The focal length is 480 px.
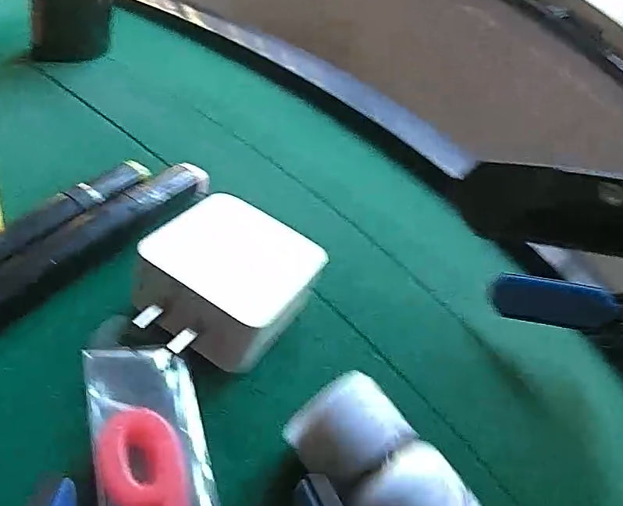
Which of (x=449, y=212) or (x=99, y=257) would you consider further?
(x=449, y=212)

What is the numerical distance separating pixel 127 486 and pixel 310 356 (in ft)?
0.260

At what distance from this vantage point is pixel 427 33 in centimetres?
91.7

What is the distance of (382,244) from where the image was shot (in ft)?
0.724

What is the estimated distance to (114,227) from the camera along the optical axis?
0.524ft

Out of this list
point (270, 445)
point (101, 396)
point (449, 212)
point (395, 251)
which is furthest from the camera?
point (449, 212)

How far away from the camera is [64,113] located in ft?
0.741

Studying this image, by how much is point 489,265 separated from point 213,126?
0.527 feet

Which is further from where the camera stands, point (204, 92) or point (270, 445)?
point (204, 92)

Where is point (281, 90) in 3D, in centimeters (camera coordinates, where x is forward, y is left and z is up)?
(31.1, 1.5, 11.0)

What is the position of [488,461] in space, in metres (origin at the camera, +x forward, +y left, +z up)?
(0.157, -0.069, -0.070)

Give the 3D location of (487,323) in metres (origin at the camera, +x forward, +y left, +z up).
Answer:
(0.208, -0.081, -0.028)

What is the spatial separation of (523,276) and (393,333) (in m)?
0.066

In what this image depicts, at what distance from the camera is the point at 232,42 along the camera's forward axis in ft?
1.117

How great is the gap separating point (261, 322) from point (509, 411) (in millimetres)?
114

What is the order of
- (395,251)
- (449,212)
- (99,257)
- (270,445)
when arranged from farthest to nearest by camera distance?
1. (449,212)
2. (395,251)
3. (99,257)
4. (270,445)

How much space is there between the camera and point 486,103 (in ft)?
3.003

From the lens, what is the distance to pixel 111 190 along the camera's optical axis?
0.170 meters

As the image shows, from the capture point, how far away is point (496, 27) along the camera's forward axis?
0.821m

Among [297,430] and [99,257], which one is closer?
[297,430]

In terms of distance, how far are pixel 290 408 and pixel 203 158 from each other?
13.3 centimetres

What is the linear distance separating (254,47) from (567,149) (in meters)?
0.754

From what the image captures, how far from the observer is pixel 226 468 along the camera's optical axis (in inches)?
4.88
